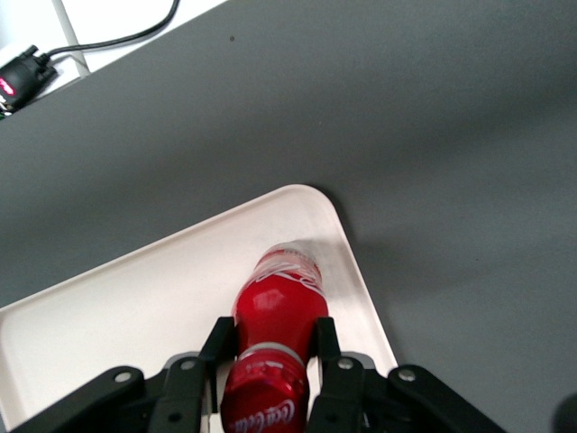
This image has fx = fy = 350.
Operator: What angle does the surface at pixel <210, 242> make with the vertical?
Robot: about 88°
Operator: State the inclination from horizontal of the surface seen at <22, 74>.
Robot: about 18°
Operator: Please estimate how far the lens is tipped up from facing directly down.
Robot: about 9°
